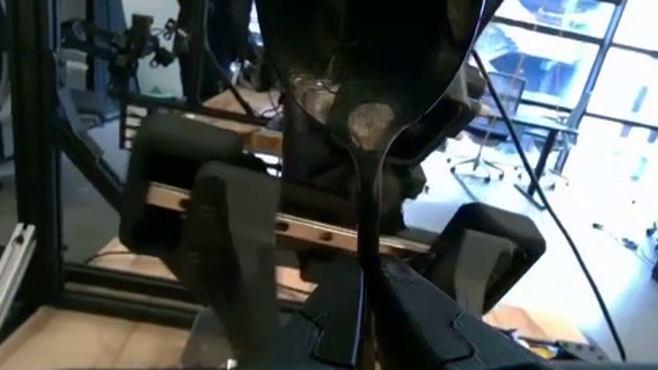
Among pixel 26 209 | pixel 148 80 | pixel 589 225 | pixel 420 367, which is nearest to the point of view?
pixel 420 367

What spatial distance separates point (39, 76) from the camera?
0.44 metres

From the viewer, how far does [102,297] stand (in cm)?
53.2

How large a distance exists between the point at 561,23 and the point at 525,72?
525mm

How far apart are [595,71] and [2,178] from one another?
195.93 inches

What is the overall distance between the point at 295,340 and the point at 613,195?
5144mm

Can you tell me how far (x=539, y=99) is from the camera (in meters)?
4.41

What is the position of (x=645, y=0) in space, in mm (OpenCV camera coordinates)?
(2923, -1698, 4070)

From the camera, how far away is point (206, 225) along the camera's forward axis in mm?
157

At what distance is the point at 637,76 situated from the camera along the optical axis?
419.9cm

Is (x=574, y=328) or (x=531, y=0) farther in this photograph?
(x=531, y=0)

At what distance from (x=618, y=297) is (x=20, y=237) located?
3.23m

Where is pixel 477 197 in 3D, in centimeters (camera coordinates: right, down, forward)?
(136.3, 11.4, 402.9)

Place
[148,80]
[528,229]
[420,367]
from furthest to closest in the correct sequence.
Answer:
[148,80]
[528,229]
[420,367]

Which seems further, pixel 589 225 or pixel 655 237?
pixel 589 225

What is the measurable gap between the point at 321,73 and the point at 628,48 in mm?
5136

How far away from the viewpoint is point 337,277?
0.09 metres

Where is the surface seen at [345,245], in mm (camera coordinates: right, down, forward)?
(7, 27, 192)

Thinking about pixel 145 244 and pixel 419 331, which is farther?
pixel 145 244

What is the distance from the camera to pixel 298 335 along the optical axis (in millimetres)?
67

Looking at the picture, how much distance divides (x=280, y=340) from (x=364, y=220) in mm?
45

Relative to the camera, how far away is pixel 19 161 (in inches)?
18.12

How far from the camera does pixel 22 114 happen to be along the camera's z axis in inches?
17.51
